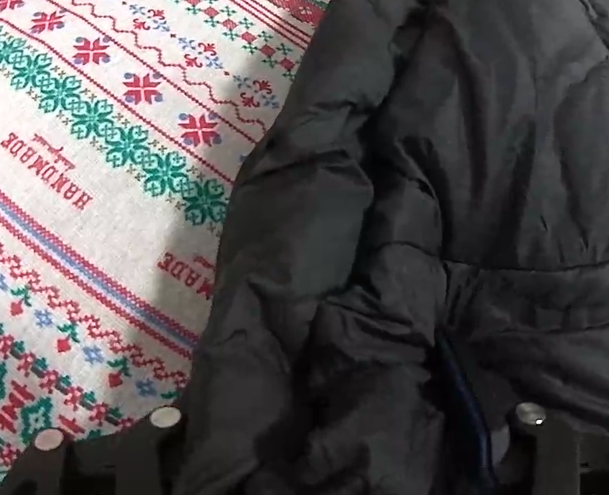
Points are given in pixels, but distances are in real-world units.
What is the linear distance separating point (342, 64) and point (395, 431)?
10.2 cm

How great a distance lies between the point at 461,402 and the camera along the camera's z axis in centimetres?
8.2

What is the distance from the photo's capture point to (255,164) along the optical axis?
114 mm

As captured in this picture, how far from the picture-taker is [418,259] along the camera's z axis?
11.0cm

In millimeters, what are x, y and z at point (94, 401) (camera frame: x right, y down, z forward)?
(-65, 47, 108)

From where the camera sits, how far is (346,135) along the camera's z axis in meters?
0.117

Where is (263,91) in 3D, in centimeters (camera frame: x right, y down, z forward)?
(-1.8, -6.7, 16.7)

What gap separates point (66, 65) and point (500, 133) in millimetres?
159

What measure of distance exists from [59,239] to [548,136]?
16.2cm

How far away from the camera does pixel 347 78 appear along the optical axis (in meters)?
0.115

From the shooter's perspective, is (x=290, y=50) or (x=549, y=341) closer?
(x=549, y=341)

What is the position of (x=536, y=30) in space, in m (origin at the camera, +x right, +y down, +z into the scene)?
(0.077, -0.075, 0.109)

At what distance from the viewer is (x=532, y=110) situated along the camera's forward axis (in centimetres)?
11.3

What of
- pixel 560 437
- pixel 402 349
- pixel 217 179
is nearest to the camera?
pixel 560 437

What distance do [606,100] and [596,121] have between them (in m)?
0.012

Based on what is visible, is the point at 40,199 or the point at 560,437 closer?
the point at 560,437

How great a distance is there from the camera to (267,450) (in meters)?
0.078

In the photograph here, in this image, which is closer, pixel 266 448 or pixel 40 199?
pixel 266 448

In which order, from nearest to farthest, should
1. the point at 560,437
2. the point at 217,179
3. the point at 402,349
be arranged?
the point at 560,437 < the point at 402,349 < the point at 217,179

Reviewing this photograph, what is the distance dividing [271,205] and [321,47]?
0.183 feet

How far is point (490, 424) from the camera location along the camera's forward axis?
0.231 ft

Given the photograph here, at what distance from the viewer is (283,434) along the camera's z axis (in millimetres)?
82

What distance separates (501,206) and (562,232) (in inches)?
0.90
